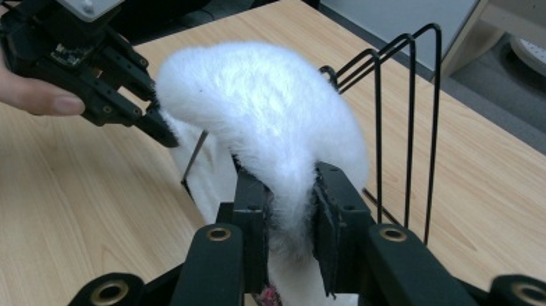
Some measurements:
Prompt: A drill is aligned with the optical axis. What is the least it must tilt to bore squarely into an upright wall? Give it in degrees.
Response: 51 degrees

